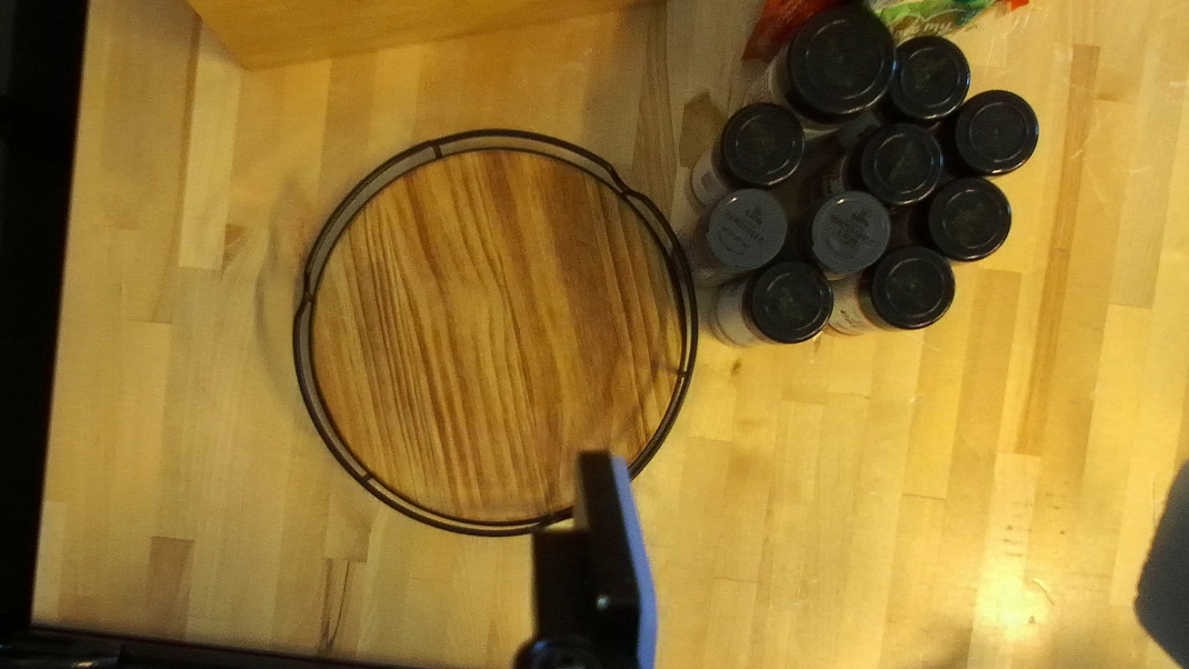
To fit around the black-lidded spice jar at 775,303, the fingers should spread 4 cm.
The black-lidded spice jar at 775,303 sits 50 cm from the camera.
